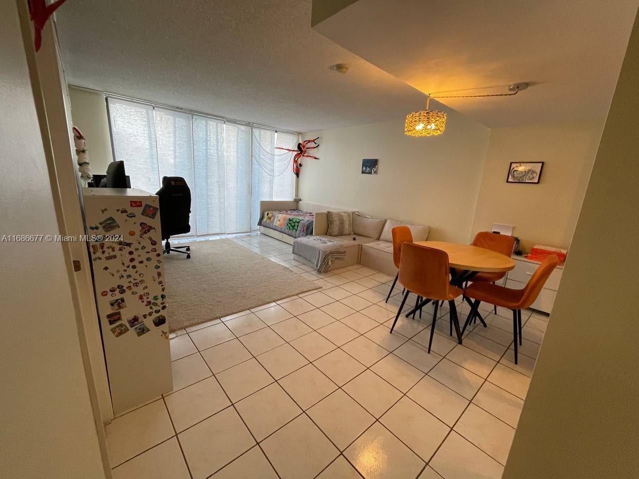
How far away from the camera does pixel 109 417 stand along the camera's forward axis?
4.59 ft

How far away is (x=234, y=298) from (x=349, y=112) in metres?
3.35

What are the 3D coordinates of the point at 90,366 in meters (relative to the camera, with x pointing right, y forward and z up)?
(-0.74, 0.79, -0.41)

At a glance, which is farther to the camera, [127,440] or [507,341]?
[507,341]

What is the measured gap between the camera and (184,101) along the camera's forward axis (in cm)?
400

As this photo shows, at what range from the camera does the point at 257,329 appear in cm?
231

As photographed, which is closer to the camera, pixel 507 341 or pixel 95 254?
pixel 95 254

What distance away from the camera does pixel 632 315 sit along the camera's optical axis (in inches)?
21.8

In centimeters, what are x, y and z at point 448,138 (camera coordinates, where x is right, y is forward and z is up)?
(198, 376, 155)

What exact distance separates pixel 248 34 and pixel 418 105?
7.94 ft

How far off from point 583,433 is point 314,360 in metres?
1.58

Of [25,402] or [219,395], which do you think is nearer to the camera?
[25,402]

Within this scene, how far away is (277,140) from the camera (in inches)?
242

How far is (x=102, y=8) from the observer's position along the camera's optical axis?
1.77 meters

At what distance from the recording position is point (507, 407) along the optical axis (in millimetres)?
1646

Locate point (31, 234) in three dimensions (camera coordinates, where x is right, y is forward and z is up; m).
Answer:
(-0.54, 0.46, 0.01)

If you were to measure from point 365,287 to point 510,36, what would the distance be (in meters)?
2.77

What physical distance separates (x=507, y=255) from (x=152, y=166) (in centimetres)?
573

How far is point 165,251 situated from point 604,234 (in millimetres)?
4846

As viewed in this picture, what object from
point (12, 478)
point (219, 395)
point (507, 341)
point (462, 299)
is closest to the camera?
point (12, 478)

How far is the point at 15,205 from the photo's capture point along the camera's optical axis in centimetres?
39

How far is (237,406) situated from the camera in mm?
1534

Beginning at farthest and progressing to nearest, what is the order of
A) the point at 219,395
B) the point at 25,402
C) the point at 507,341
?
the point at 507,341
the point at 219,395
the point at 25,402
